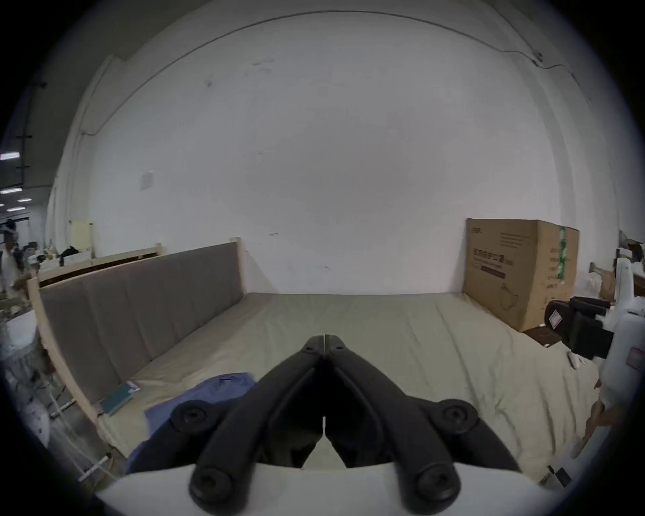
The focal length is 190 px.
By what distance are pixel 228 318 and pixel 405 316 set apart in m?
0.861

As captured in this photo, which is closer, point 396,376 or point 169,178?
point 396,376

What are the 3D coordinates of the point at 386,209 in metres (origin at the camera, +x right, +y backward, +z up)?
(0.373, -1.066, 0.293)

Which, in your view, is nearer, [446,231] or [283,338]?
[283,338]

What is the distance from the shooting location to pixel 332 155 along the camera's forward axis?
3.425 feet

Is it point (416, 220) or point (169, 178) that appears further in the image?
point (169, 178)

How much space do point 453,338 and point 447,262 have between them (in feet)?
2.082

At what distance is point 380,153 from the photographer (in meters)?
1.006

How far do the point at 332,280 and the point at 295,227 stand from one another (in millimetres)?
401

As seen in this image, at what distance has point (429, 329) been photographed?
0.690 m

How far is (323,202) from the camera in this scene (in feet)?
3.614

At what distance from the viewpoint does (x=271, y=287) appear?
123.8 cm

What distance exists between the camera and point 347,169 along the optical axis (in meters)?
1.049

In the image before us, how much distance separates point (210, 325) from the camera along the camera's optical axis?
76.9cm

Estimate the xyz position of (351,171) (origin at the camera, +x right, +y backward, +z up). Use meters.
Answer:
(0.168, -1.049, 0.520)

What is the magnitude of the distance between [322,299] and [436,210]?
0.887 metres

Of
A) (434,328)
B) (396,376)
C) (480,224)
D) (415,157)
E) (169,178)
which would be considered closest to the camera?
(396,376)

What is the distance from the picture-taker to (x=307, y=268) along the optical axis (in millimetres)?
1185

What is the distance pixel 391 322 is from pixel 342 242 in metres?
0.546

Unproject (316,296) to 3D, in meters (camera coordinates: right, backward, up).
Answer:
(-0.038, -1.160, -0.229)

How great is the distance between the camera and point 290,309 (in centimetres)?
96.9

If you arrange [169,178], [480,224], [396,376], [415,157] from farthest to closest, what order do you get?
1. [169,178]
2. [415,157]
3. [480,224]
4. [396,376]

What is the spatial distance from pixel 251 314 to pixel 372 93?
153.9 centimetres
